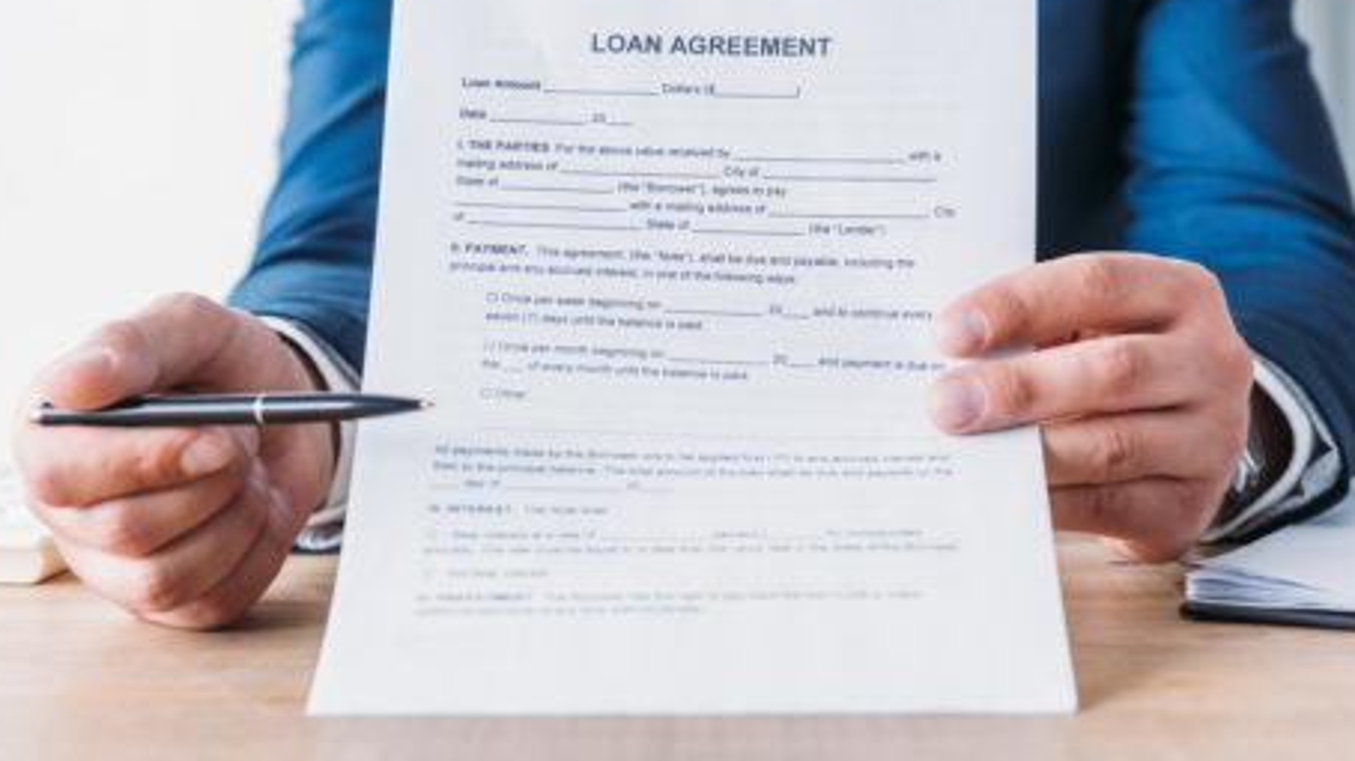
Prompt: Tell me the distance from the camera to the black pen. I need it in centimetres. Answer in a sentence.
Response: The picture puts the black pen at a depth of 79.1 cm.

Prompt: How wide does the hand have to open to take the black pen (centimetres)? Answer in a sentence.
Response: In reality, the black pen is 0.9 cm wide.

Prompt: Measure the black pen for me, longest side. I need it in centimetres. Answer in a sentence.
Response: A ruler laid along the black pen would read about 13.9 cm.

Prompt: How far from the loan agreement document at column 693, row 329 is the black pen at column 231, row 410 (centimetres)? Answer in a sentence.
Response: As the crow flies, the black pen at column 231, row 410 to the loan agreement document at column 693, row 329 is 16.3 cm.

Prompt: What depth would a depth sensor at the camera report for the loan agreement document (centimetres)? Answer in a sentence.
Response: Along the camera's viewing axis, the loan agreement document is 78.7 cm out.

